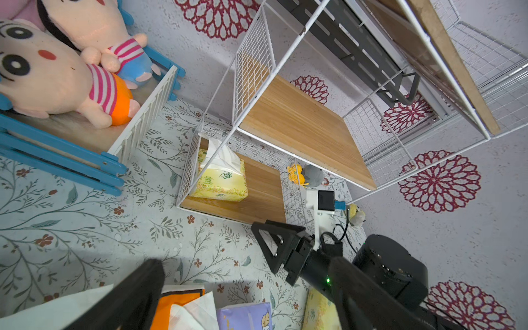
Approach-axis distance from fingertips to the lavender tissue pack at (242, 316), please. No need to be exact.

4 inches

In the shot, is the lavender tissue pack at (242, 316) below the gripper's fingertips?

Yes

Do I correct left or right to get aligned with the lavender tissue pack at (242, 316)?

Left

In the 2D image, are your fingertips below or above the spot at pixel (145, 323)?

Above

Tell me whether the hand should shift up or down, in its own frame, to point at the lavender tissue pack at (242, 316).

Down

